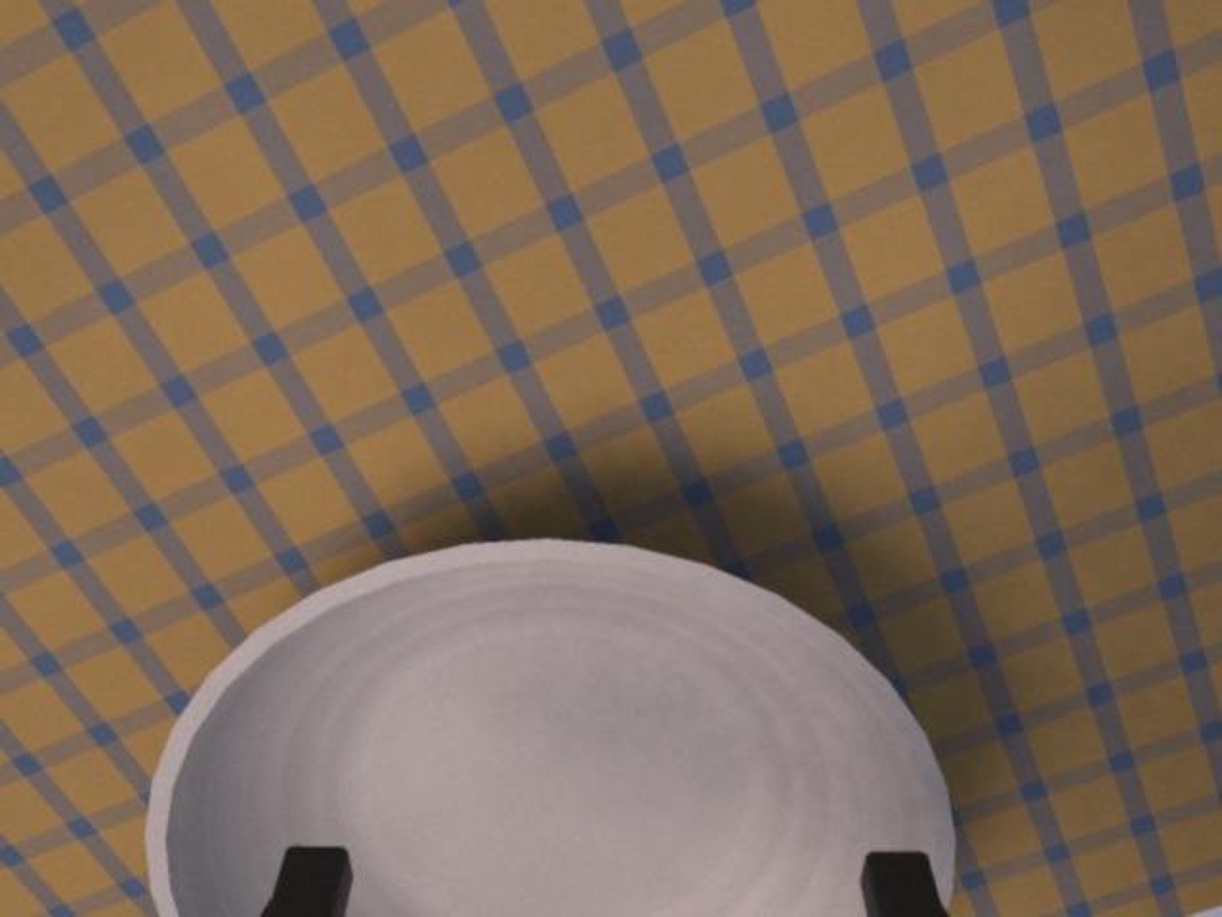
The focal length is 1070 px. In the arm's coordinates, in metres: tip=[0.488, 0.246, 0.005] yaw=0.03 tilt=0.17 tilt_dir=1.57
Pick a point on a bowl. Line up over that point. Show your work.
Bowl: at (547, 747)
Going straight down, the gripper lands at: (607, 669)
Gap right in the image ≈ -0.010 m
Gap up in the image ≈ -0.016 m
Image right, in the arm's axes = (cos(yaw), sin(yaw)) = (cos(0.03), sin(0.03)) = (1.000, 0.030)
Image up, in the arm's axes = (-sin(yaw), cos(yaw)) = (-0.030, 1.000)
Move = gap right × image right + gap up × image up = -0.010 × (1.000, 0.030) + (-0.016) × (-0.030, 1.000) = (-0.010, -0.016) m
New position = tip + move = (0.488, 0.246) + (-0.010, -0.016) = (0.478, 0.230) m
Length of the move = √((-0.010)² + (-0.016)²) = 0.019 m
Already lined up (within 0.02 m)? 0.019 < 0.02, so yes
